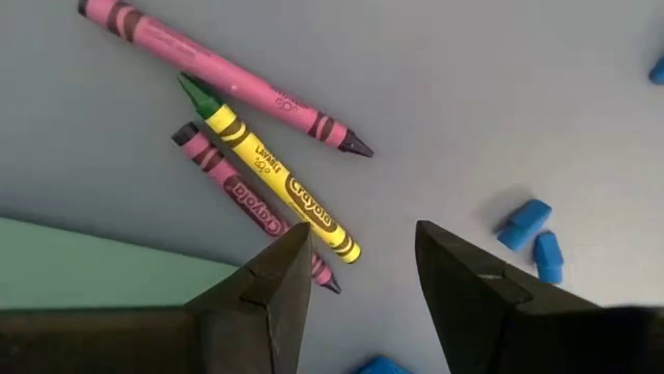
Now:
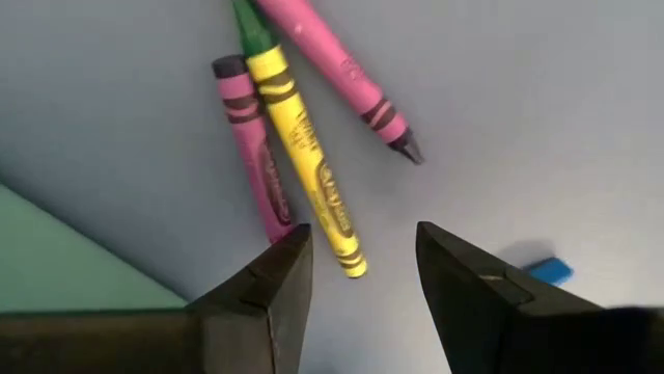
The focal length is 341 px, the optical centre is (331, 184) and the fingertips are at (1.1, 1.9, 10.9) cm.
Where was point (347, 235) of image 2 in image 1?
[332, 230]
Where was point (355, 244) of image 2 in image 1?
[342, 235]
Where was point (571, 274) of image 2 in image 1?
[550, 211]
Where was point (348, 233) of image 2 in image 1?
[332, 228]
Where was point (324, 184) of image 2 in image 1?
[297, 194]
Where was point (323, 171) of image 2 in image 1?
[292, 185]
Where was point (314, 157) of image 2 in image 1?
[281, 176]
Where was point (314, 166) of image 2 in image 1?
[284, 183]
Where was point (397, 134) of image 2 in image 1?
[341, 138]
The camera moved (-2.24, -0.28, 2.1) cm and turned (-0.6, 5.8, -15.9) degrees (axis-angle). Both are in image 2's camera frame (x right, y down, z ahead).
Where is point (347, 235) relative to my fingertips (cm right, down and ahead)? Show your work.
In image 1: (332, 230)
Lens distortion: small
Corrected for the turn = (332, 230) rotated by (0.6, -5.8, 15.9) degrees = (286, 220)
Disparity in x = 286 − 347 = -61 px
Pixels from centre = 286 − 331 = -45 px
Depth = (focal length × move right − pixels from centre × move ahead) ÷ disparity = (341 × (-2.24) − (-45) × 2.1) ÷ (-61) = (-763.84 − (-94.5)) ÷ (-61) = -669.34 ÷ (-61) = 11.0 cm
Right of the camera = (x − centre x) × depth ÷ focal length = (347 − 331) × 11.0 ÷ 341 = 0.5 cm
Down from the camera = (y − centre y) × depth ÷ focal length = (235 − 184) × 11.0 ÷ 341 = 1.6 cm
From the fingertips = (right, down, depth) − fingertips = (0.5, 1.6, 11.0) − (1.1, 1.9, 10.9) = (-0.6, -0.3, 0.1) cm
Between the fingers? yes
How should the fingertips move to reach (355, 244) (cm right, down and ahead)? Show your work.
In image 1: (342, 235)
Lens distortion: small
Corrected for the turn = (342, 235) rotated by (0.6, -5.8, 15.9) degrees = (294, 228)
Disparity in x = 294 − 355 = -61 px
Pixels from centre = 294 − 331 = -37 px
Depth = (focal length × move right − pixels from centre × move ahead) ÷ disparity = (341 × (-2.24) − (-37) × 2.1) ÷ (-61) = (-763.84 − (-77.7)) ÷ (-61) = -686.14 ÷ (-61) = 11.2 cm
Right of the camera = (x − centre x) × depth ÷ focal length = (355 − 331) × 11.2 ÷ 341 = 0.8 cm
Down from the camera = (y − centre y) × depth ÷ focal length = (244 − 184) × 11.2 ÷ 341 = 2.0 cm
From the fingertips = (right, down, depth) − fingertips = (0.8, 2.0, 11.2) − (1.1, 1.9, 10.9) = (-0.3, 0.1, 0.3) cm
Between the fingers? yes
